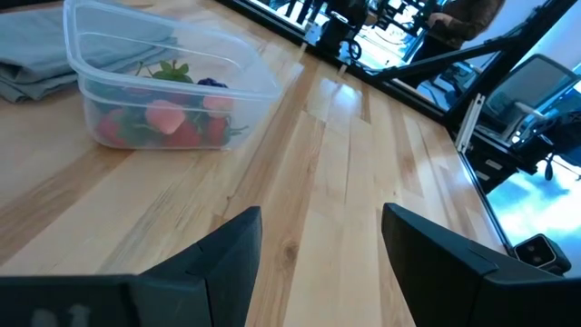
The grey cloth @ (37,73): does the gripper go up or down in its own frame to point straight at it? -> up
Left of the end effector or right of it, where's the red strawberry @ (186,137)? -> left
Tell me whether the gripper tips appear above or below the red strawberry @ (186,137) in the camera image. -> below
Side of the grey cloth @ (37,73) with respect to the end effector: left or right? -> left
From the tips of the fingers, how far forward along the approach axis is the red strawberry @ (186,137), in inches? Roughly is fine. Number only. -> 7
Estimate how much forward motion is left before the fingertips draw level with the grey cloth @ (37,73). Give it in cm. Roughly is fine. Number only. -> 17
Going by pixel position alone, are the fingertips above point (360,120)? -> no
